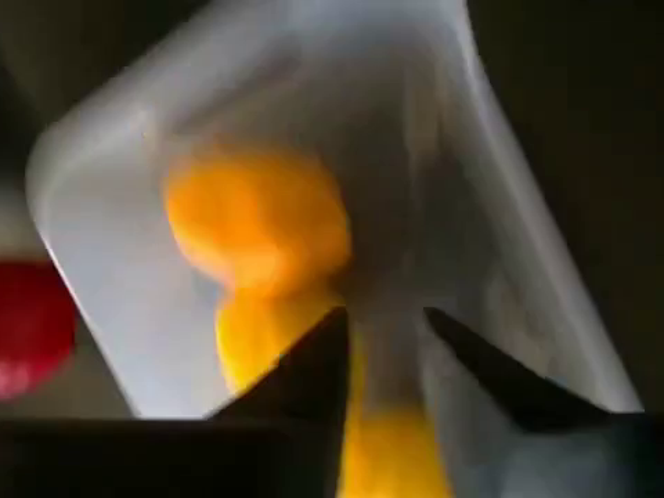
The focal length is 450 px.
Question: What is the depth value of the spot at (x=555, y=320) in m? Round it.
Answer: 0.18 metres

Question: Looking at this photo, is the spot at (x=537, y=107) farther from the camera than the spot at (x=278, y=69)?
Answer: No

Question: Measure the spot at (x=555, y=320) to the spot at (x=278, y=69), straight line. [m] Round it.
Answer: 0.16 metres

